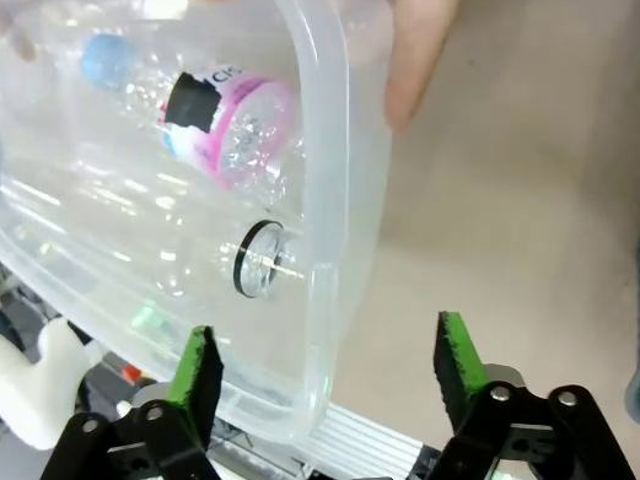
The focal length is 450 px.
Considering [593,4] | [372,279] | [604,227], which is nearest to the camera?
[593,4]

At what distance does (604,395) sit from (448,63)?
0.971ft

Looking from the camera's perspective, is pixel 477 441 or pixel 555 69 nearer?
pixel 477 441

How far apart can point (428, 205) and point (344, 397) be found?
25.8cm

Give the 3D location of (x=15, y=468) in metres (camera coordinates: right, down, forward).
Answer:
(-1.950, 1.480, 2.109)

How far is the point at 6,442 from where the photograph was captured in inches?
83.30

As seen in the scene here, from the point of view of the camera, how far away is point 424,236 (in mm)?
331

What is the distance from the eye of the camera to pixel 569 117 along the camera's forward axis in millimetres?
238

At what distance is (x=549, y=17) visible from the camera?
8.53 inches

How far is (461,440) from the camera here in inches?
3.26

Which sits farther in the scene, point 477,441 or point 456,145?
point 456,145

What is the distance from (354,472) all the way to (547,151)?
0.774 metres

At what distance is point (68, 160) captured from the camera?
1.052 feet

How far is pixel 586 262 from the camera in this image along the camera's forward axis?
273mm

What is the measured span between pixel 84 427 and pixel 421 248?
284mm

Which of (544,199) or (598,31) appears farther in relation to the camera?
(544,199)

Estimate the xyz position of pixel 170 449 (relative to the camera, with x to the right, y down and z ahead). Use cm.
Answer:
(-3.3, 4.6, 8.7)

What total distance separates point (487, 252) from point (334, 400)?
267mm

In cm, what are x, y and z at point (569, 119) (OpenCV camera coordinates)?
(15.4, -7.4, 23.9)

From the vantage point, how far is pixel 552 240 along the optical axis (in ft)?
0.916

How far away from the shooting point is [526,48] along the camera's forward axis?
0.233m

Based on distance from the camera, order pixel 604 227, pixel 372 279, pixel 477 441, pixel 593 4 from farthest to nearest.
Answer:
pixel 372 279 > pixel 604 227 > pixel 593 4 > pixel 477 441

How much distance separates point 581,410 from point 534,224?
0.219 metres
